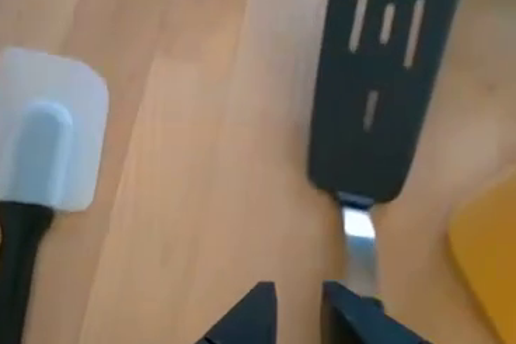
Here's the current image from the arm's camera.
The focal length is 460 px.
Question: In a mirrored, selfie-style preview of this shot, which way from the white-headed spatula located at (41, 139) is the black slotted turner located at (383, 77): left or right?
Answer: Left

Question: Would a person facing the camera need to reach to their right to get the white-headed spatula located at (41, 139)?
Answer: Yes

Question: Suppose the image is cut in two down the middle and only the right piece is saved. Is the black slotted turner located at (383, 77) in the saved piece?
Answer: Yes

